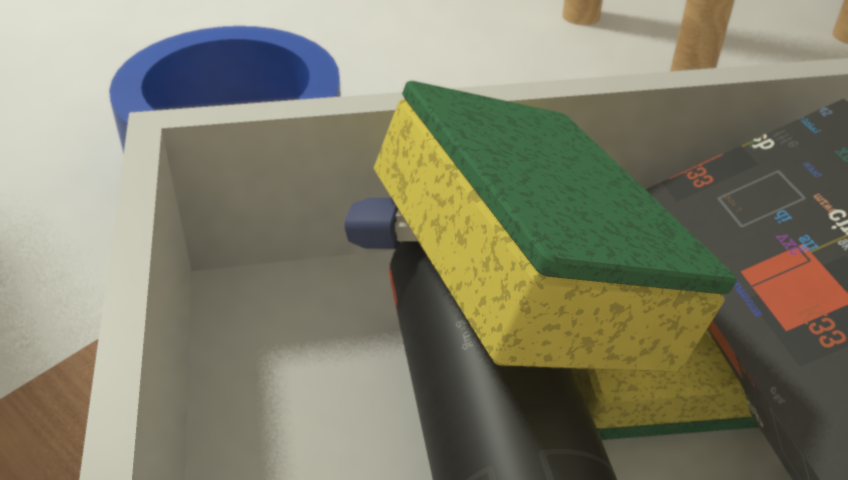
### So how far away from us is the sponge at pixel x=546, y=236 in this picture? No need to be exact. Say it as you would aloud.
twenty-three centimetres

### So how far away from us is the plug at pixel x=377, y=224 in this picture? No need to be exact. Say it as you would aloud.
thirty-one centimetres

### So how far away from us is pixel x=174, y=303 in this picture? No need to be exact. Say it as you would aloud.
thirty-one centimetres

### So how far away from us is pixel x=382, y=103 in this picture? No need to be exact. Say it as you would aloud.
thirty-four centimetres

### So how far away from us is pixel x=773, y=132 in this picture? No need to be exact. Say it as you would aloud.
thirty-five centimetres

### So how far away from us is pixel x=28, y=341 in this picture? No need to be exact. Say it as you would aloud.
thirty-four centimetres

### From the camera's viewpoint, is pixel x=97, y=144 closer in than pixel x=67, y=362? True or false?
false

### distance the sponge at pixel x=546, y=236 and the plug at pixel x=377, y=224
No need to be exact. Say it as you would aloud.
nine centimetres

